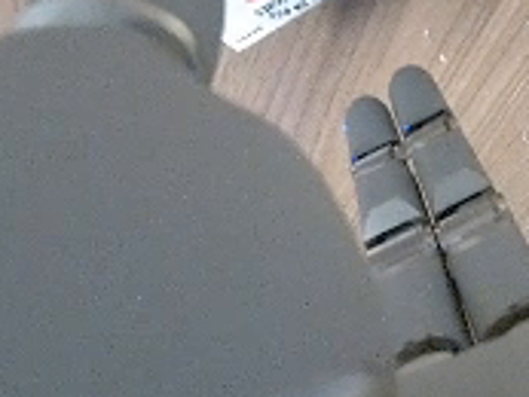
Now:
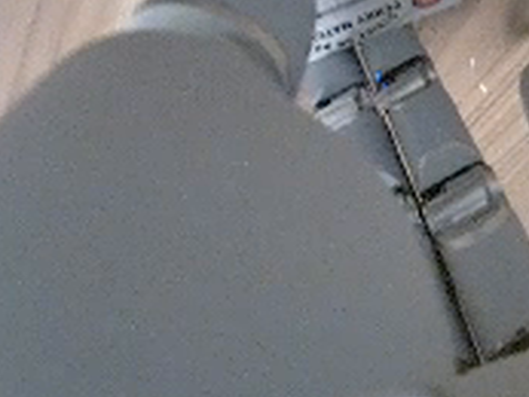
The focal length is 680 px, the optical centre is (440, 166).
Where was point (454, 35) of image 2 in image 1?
[406, 6]
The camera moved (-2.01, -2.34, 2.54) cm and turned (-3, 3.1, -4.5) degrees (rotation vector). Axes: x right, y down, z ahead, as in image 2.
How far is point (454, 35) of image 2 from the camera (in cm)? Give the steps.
In image 1: (406, 6)
Lens distortion: small, but non-square pixels can throw off triangulation
Estimated depth ≈ 16.6 cm
